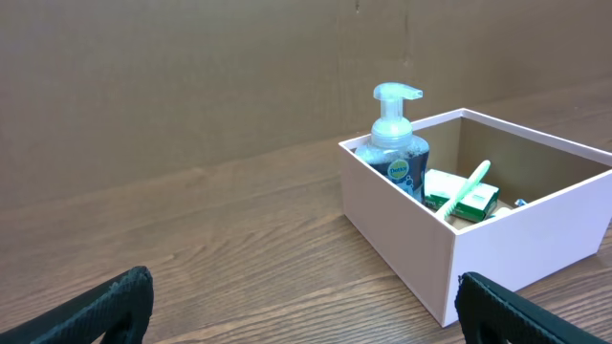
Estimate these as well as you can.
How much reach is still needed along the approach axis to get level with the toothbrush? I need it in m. 0.223
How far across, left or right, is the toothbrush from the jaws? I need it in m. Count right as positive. +0.156
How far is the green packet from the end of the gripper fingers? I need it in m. 0.323
